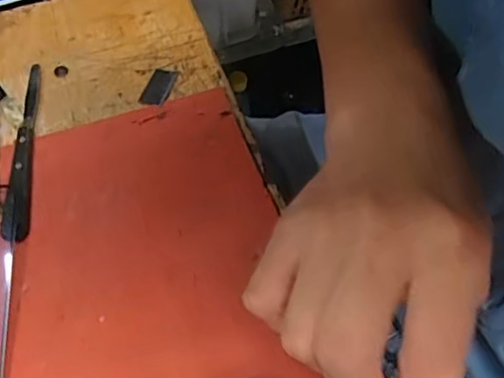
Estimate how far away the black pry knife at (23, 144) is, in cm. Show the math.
Edges: (32, 66), (18, 244)
Real size parallel to the image plane ≈ 12.6 cm
Apparent size = √((32 − 18)² + (244 − 66)²) = 179 px
Focal length ≈ 610 px
Depth = focal length × real size ÷ apparent size = 610 × 12.6 ÷ 179 = 42.9 cm
